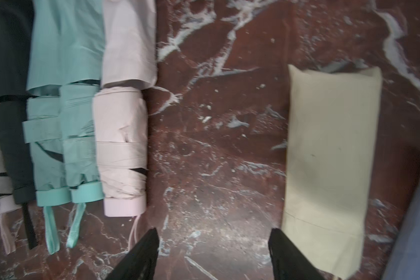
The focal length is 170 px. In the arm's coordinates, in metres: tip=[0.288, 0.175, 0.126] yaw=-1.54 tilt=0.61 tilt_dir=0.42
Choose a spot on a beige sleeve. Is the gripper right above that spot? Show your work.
Beige sleeve: pixel (331, 163)
Going straight down, the gripper lands at: (237, 196)
Error right in the image ≈ 0.084 m
Error up in the image ≈ 0.038 m
Image right, in the arm's axes = (cos(yaw), sin(yaw)) = (cos(-1.54), sin(-1.54)) = (0.031, -1.000)
Image up, in the arm's axes = (-sin(yaw), cos(yaw)) = (1.000, 0.031)
Move = error right × image right + error up × image up = 0.084 × (0.031, -1.000) + 0.038 × (1.000, 0.031) = (0.041, -0.083) m
New position = tip + move = (0.288, 0.175) + (0.041, -0.083) = (0.329, 0.092) m
Length of the move = √(0.041² + (-0.083)²) = 0.093 m
Lined up (within 0.02 m)? 0.093 ≥ 0.02, so no
